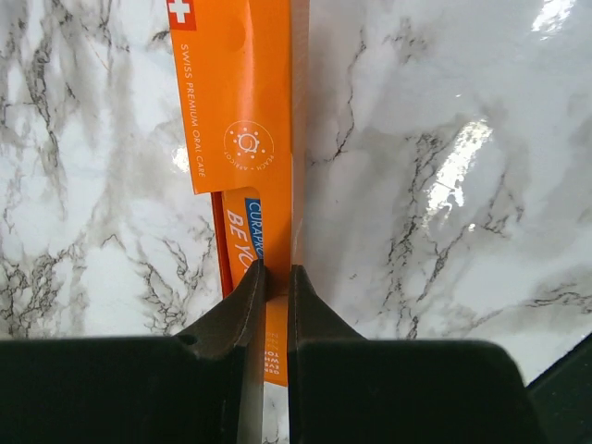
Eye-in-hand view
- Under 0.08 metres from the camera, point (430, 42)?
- no
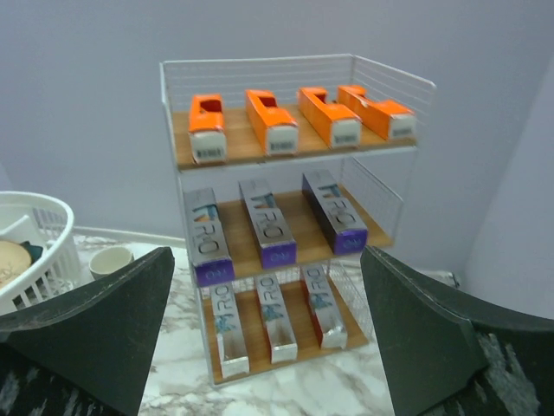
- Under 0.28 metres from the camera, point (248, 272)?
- no
